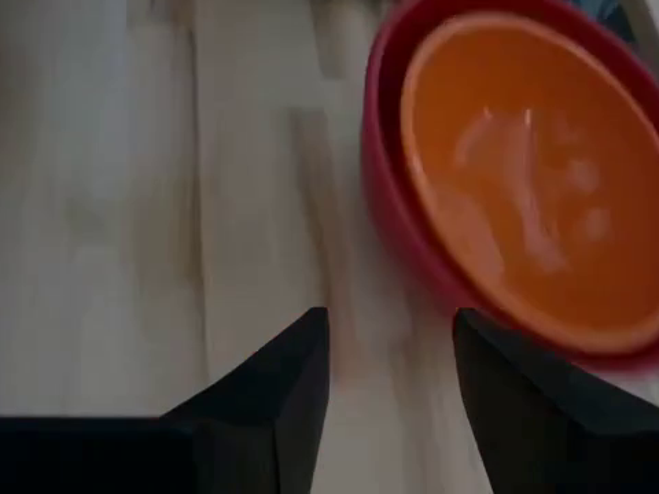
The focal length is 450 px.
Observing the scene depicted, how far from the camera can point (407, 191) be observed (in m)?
0.220

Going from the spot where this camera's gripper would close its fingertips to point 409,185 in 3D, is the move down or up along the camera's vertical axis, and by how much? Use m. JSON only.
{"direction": "up", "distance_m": 0.050}

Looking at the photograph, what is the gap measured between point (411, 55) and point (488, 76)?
0.080m

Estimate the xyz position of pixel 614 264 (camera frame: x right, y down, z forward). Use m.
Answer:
(0.190, 0.011, 0.288)

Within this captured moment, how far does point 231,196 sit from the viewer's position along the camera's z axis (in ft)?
0.992

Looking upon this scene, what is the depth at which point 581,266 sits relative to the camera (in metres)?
0.294

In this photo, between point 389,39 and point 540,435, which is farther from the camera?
point 389,39

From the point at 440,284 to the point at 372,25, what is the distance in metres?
0.282

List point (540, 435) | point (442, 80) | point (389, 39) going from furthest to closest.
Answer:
point (442, 80)
point (389, 39)
point (540, 435)

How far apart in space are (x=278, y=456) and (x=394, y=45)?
0.796ft

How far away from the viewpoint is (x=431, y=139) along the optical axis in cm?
29.0

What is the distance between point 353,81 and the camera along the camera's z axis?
368 mm

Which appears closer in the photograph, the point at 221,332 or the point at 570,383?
the point at 570,383

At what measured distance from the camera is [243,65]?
341mm

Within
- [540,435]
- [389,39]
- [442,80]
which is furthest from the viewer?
[442,80]

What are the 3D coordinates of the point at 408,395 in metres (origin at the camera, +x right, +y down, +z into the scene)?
(0.052, 0.099, 0.293)

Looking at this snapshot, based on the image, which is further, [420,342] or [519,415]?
[420,342]

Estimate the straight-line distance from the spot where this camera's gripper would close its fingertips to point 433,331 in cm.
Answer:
21.7

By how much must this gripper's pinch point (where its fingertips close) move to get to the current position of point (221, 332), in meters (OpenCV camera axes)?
(-0.079, 0.033, 0.162)

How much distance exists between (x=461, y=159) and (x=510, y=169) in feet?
0.136

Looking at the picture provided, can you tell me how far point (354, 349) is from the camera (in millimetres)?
292

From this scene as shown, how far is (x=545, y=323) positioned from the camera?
217 millimetres

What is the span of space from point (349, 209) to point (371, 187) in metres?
0.088

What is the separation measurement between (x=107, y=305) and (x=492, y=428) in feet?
0.765

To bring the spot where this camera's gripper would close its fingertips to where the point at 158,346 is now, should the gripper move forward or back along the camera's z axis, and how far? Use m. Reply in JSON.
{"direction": "forward", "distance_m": 0.149}

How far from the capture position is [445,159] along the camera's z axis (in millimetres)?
306

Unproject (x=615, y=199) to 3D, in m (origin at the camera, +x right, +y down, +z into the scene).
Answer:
(0.207, -0.034, 0.313)
